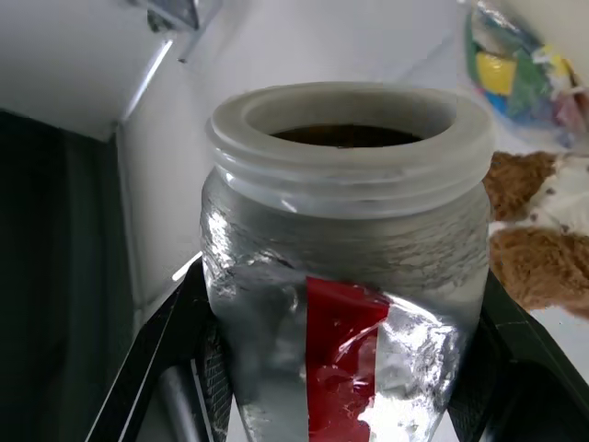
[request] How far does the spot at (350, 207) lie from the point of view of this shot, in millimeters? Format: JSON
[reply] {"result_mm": 52}
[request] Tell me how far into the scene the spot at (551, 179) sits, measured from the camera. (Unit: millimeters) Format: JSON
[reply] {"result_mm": 268}
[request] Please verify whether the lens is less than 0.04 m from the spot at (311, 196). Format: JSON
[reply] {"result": false}
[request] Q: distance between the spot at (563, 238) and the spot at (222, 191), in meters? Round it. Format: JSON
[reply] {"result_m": 0.27}
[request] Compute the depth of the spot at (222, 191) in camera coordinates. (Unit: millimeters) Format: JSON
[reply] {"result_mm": 60}
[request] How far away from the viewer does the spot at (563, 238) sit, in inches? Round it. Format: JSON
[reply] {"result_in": 10}
